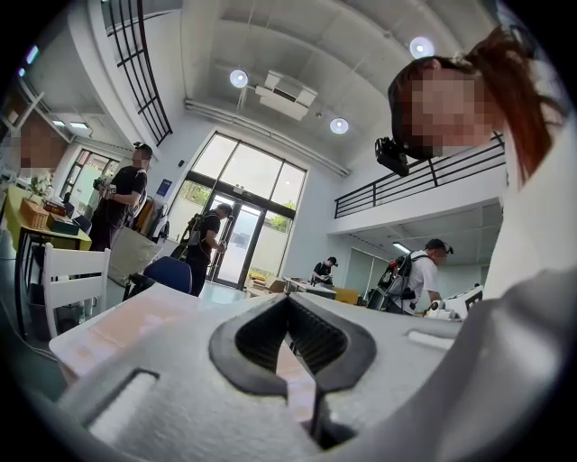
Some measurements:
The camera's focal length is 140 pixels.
Operator: Does the spot at [163, 252] lie farther from the camera than the spot at [294, 106]?
Robot: no
Operator: Does the spot at [352, 186] lie farther from the camera than the spot at [181, 188]?
Robot: yes
Operator: what's the real distance the spot at [294, 106] to the spot at [163, 252]
Robot: approximately 5.02 meters
